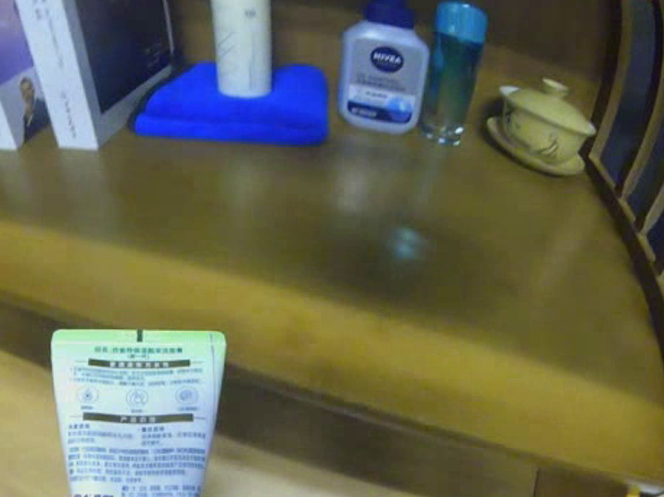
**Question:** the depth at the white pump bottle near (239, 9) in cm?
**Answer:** About 30.4 centimeters.

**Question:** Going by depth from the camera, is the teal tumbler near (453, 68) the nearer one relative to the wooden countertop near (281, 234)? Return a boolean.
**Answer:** False

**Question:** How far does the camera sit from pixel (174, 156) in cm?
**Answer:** About 30.0 centimeters.

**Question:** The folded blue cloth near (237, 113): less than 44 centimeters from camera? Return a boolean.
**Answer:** True

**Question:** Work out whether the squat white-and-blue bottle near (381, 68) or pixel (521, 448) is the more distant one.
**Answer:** The squat white-and-blue bottle near (381, 68).

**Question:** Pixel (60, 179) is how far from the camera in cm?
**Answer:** About 26.9 centimeters.

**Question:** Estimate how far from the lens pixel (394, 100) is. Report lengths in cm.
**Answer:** About 33.9 centimeters.

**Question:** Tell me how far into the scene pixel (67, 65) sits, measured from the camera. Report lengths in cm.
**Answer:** About 25.2 centimeters.

